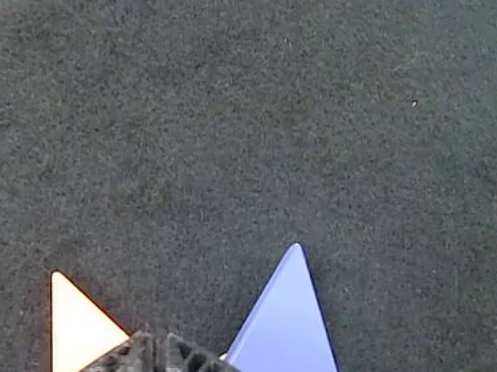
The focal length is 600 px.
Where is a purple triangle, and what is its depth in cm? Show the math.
Location: (281, 347)
Endpoints: (227, 355), (324, 326)
Apparent size = sqrt((324 - 227)**2 + (355 - 326)**2) = 101 px
Physical size ~ 2.8 cm
Depth = focal length * physical size / apparent size = 600 * 2.8 / 101 = 16.6 cm
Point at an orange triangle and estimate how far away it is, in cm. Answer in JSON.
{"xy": [86, 334], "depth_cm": 16.3}
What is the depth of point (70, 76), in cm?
18.8
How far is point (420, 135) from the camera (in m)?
0.20
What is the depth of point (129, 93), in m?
0.19
